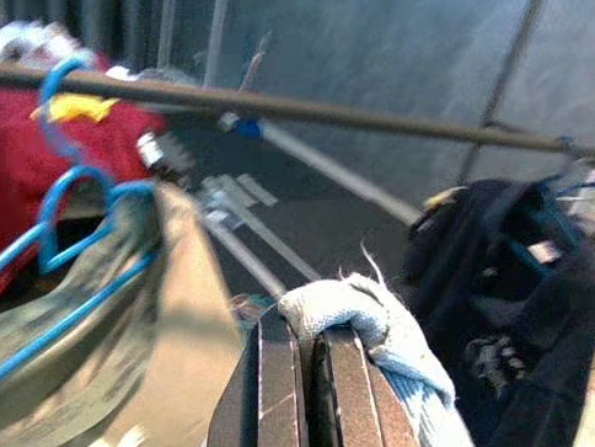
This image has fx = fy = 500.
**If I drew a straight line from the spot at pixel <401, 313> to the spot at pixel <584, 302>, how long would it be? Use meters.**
~0.737 meters

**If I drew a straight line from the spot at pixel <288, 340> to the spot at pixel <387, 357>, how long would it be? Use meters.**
~0.020 meters

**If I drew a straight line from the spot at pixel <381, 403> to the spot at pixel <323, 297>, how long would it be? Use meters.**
~0.025 meters

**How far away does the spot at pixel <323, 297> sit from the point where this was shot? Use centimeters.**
~9.6 centimeters

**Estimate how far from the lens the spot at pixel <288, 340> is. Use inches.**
~3.4 inches

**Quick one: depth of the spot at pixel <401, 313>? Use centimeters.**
~10.6 centimeters

